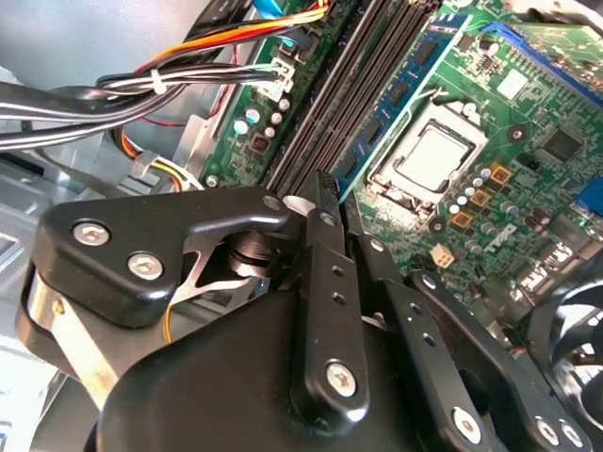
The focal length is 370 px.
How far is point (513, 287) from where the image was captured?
280 mm

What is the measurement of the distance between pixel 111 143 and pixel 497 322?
278mm

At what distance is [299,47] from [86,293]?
160 millimetres

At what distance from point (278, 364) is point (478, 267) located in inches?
9.66

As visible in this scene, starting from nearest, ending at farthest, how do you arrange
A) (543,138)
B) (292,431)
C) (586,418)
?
(292,431) → (586,418) → (543,138)

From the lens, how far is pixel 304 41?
0.167 meters

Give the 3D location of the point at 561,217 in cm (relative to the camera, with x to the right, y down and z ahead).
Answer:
(17.7, -0.4, 25.0)

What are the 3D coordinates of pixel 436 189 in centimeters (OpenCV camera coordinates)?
(8.7, -2.1, 23.7)

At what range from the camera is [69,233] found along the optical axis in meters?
0.071

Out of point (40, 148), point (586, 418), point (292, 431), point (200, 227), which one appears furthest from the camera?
point (586, 418)

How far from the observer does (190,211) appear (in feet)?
0.310

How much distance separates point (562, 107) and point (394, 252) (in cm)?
13.4

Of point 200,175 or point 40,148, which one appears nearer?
point 40,148

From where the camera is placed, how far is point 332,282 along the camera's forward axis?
92mm

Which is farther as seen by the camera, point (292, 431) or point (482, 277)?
point (482, 277)

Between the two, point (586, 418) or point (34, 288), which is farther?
point (586, 418)

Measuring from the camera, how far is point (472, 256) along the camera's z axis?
0.271 m

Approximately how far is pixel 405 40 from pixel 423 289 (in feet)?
0.461

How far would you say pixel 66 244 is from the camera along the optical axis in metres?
0.068

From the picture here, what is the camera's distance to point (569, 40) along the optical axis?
5.85 inches

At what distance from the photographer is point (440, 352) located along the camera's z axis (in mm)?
84

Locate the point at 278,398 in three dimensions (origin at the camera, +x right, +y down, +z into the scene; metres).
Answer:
(-0.004, 0.031, 0.065)

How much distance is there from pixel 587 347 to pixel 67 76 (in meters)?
0.333
